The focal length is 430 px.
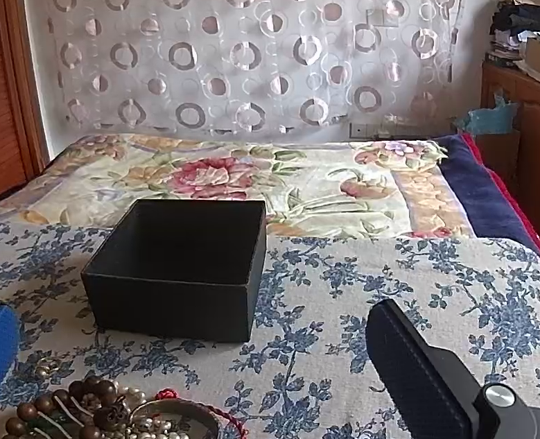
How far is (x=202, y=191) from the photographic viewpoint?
121.7 centimetres

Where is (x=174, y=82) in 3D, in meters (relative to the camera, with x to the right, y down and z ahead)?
(-0.492, -0.718, 2.125)

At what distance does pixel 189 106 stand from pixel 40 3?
3.464 feet

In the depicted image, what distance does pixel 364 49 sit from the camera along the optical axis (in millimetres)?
2011

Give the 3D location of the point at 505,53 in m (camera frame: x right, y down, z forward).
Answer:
(1.236, -0.792, 1.814)

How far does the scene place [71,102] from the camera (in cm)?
217.6

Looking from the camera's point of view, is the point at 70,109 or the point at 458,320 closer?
the point at 458,320

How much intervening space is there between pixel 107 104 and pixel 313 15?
1.22 metres

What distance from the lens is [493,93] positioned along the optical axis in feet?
6.28

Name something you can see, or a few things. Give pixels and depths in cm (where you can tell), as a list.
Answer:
- red cord bracelet [236, 424]
- brown wooden bead bracelet [56, 425]
- silver bangle [175, 433]
- open black box [182, 265]: 39.1 cm

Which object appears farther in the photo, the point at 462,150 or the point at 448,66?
the point at 448,66

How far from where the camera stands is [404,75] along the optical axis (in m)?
2.03

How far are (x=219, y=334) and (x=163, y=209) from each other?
0.15 metres

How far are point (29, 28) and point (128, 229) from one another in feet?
7.45

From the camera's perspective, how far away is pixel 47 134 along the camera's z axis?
2.27m

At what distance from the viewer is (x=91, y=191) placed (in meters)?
1.16

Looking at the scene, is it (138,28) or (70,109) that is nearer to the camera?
(138,28)

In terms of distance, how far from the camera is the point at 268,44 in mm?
2021
